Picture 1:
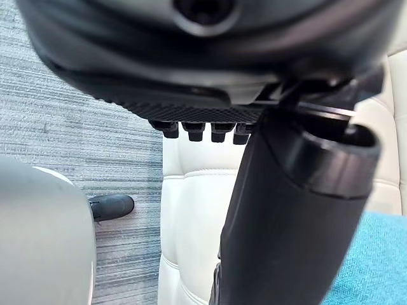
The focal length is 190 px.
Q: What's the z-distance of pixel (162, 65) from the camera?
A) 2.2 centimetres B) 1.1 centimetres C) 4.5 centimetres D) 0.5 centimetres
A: C
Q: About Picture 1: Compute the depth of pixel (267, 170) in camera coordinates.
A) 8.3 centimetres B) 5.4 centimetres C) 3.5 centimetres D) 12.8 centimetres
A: B
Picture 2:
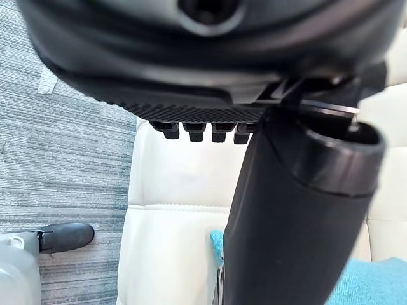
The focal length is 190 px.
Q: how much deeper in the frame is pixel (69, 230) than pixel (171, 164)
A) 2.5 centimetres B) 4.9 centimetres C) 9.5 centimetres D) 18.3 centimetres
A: D
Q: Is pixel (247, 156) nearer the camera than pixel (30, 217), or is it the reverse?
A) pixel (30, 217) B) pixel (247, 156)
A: B
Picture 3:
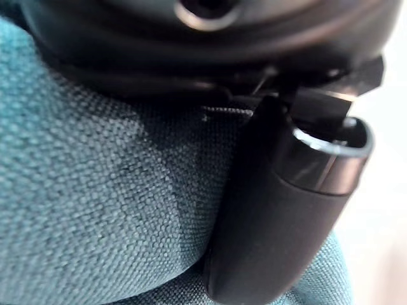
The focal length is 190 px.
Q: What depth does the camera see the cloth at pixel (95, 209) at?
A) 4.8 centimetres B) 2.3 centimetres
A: A
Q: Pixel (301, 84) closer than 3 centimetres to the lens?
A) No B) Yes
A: A
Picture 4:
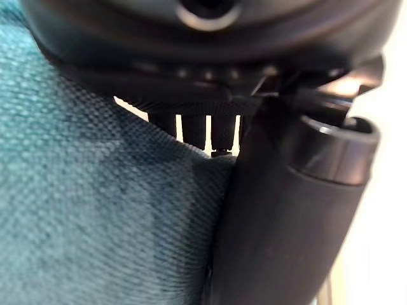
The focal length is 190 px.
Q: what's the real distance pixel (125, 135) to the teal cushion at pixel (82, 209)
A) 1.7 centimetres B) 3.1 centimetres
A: B
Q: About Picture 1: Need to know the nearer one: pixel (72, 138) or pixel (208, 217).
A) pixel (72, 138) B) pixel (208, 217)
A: B
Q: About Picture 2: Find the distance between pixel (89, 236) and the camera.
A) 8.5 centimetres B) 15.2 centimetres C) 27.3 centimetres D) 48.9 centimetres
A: D
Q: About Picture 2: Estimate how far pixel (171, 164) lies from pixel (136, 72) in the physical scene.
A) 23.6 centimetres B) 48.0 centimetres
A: A
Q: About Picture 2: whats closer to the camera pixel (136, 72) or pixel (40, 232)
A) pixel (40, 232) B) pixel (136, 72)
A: B
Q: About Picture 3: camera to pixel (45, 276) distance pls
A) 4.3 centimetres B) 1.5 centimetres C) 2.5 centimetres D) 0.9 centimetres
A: A
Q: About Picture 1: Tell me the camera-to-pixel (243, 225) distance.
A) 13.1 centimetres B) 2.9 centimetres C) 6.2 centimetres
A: C
